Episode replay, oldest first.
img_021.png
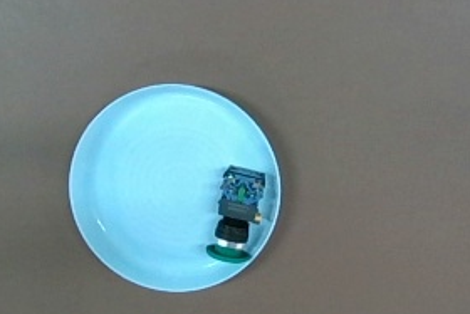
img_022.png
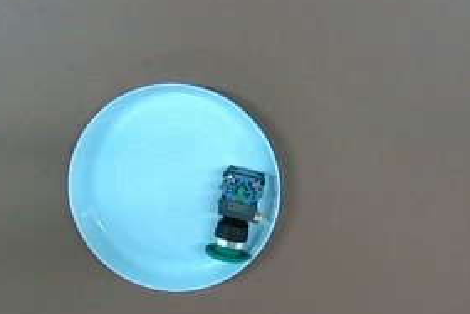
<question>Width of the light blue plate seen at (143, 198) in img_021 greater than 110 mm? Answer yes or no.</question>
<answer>Yes.</answer>
